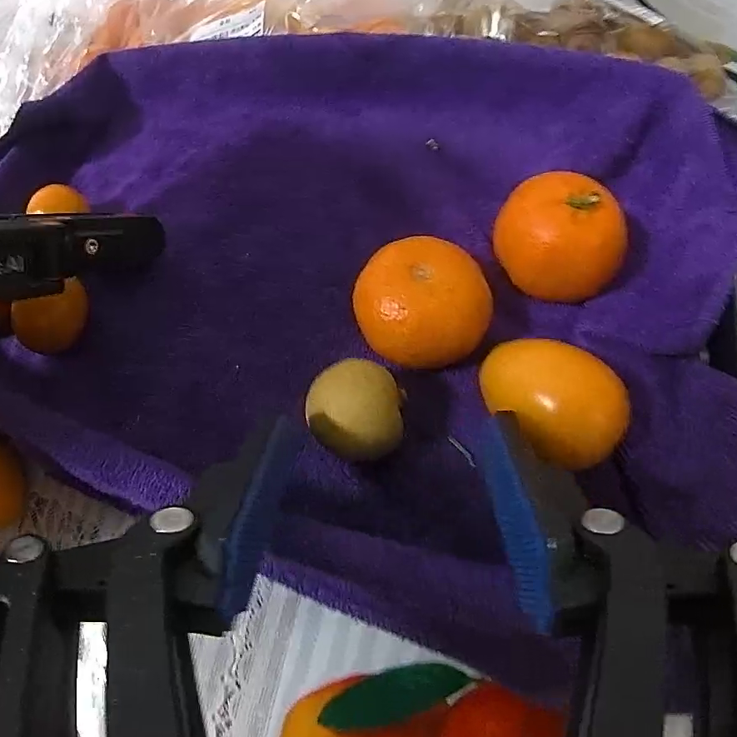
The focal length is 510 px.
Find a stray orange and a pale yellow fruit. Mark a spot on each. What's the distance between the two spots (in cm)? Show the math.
Stray orange: at (420, 294), depth ≈ 13.9 cm
Pale yellow fruit: at (356, 400), depth ≈ 12.9 cm
Difference across the image ≈ 3.2 cm
Depth difference = 13.9 − 12.9 = 1.0 cm
Straight-line distance = √(difference across the image² + depth difference²) = √(3.2² + 1.0²) = 3.4 cm
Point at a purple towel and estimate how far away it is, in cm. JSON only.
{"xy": [281, 159], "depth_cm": 22.1}
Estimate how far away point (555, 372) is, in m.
0.12
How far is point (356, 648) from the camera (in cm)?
11.3
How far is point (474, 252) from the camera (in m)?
0.17
